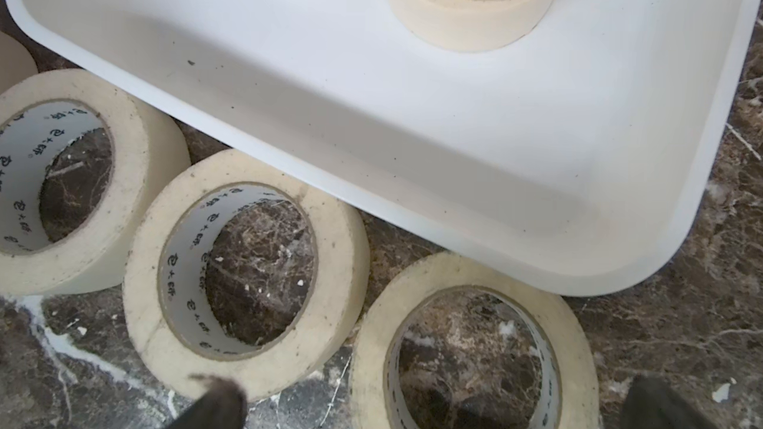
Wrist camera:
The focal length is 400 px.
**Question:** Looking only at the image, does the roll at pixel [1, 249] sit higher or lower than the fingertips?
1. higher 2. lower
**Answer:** 1

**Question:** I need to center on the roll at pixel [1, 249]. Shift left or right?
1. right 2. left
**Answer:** 2

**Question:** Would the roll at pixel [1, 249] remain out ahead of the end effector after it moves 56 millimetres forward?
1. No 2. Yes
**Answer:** 2

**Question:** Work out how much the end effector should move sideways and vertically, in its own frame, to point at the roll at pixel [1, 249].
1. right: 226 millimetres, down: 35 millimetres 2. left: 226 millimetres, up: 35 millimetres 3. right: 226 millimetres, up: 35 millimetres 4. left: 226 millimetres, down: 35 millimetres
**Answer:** 4

